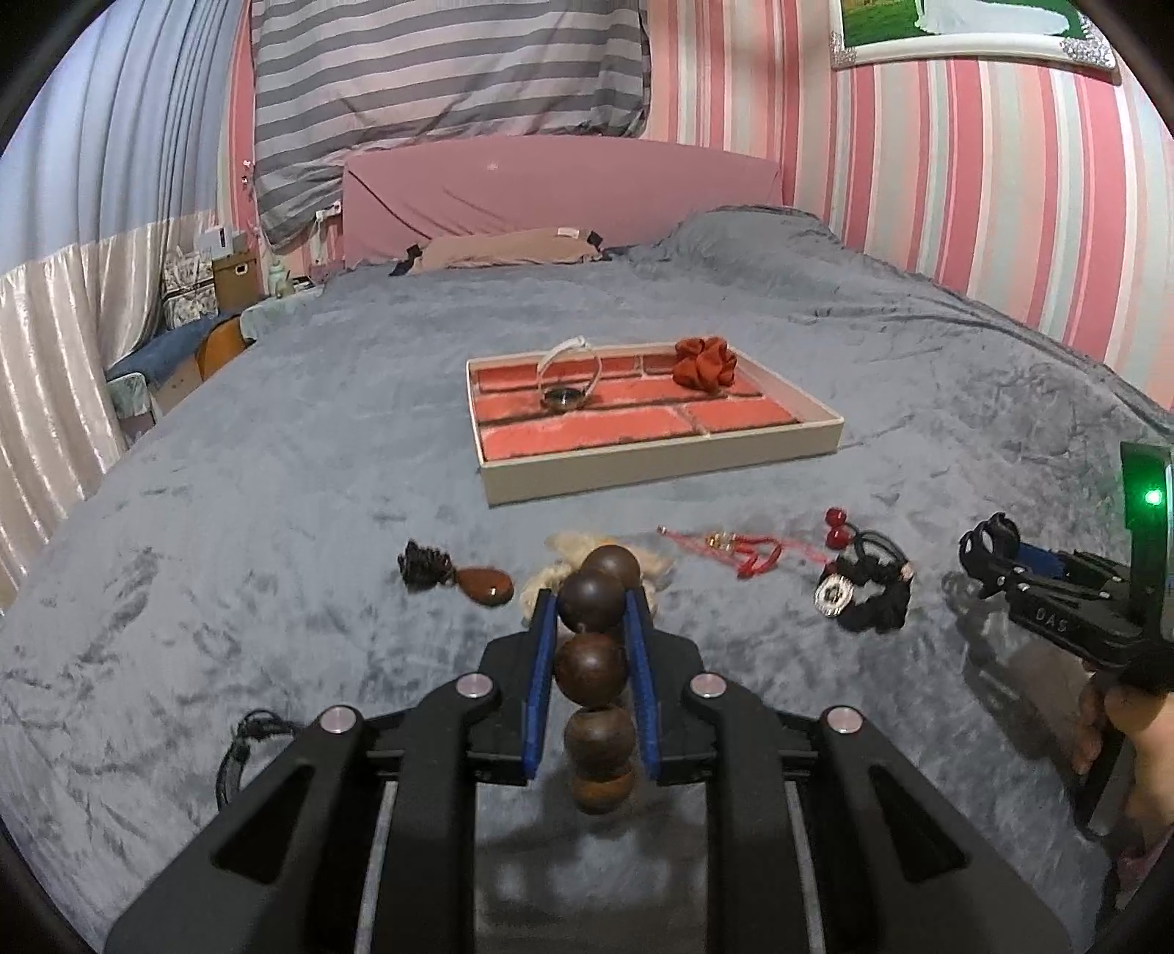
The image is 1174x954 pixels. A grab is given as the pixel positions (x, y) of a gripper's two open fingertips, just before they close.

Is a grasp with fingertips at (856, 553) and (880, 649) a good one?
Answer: Yes

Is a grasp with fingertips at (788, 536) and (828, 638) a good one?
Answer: No

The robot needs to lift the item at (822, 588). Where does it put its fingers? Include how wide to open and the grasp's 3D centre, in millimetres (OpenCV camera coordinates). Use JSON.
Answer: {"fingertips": [[853, 556], [887, 643]], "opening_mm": 75, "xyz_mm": [176, 72, 238]}

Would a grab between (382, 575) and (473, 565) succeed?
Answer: No

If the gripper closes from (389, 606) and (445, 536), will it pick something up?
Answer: Yes

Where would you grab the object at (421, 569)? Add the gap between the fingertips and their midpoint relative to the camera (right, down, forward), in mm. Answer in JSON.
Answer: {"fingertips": [[425, 606], [428, 539]], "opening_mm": 57, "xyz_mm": [-97, 53, 254]}

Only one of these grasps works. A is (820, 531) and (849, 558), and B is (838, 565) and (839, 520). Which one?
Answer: A

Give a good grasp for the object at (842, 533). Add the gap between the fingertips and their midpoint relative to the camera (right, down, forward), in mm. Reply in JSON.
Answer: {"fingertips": [[817, 525], [861, 558]], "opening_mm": 42, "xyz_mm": [177, 43, 284]}

